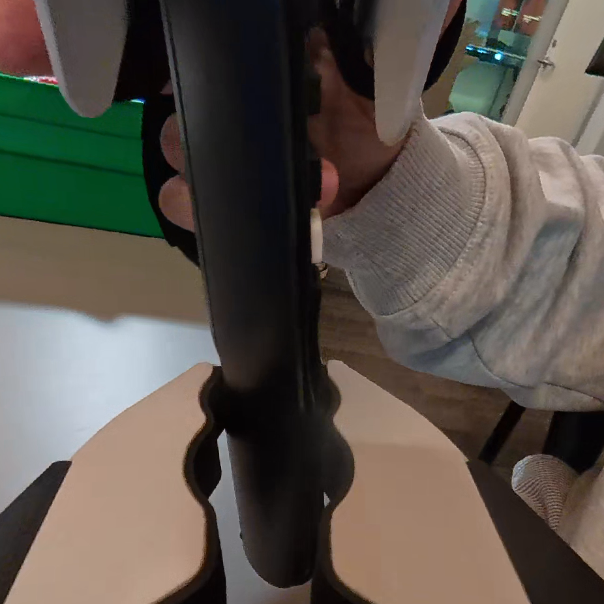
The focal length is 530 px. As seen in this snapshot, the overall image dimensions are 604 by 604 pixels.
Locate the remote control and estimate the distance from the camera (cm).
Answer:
(261, 471), 11.2 cm

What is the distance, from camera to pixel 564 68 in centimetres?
345.3

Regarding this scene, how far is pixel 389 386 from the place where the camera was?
5.324ft

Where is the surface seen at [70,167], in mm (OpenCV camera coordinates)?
(-176, -94, 418)

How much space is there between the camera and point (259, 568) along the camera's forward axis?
4.95 inches

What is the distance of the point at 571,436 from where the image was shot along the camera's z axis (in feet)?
1.398

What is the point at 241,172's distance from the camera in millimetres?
88

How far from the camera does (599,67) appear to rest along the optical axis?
754mm

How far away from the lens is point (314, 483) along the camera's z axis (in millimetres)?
115

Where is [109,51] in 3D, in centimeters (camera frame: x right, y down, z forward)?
(-4.8, -5.9, 14.4)

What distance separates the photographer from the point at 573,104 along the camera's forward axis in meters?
3.302
